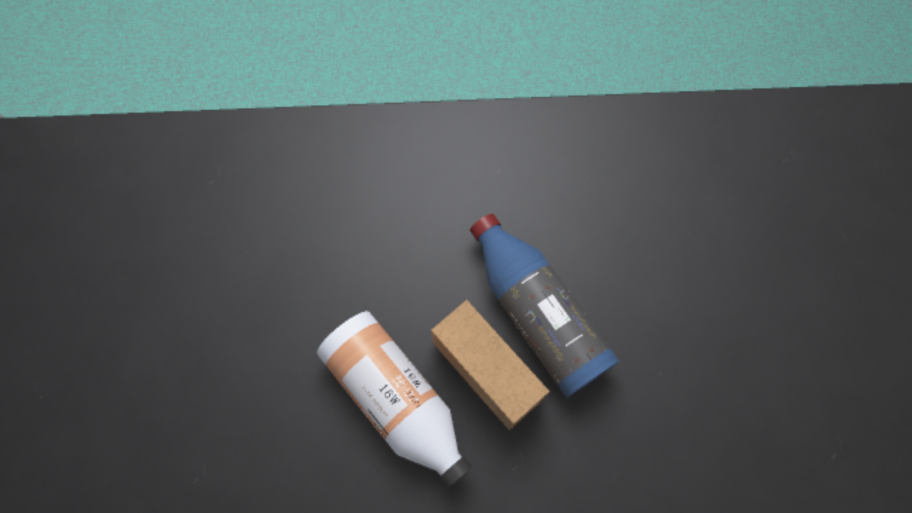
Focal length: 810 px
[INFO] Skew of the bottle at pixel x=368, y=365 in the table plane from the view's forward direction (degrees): 38
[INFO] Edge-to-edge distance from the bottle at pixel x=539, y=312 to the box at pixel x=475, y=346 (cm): 1.7
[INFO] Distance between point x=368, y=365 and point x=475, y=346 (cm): 10.1
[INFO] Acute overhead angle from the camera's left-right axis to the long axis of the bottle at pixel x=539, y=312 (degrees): 57
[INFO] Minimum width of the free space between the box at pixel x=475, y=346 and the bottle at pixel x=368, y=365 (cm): 3.1
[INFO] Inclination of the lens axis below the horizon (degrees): 74
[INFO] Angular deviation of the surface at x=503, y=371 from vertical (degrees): 90
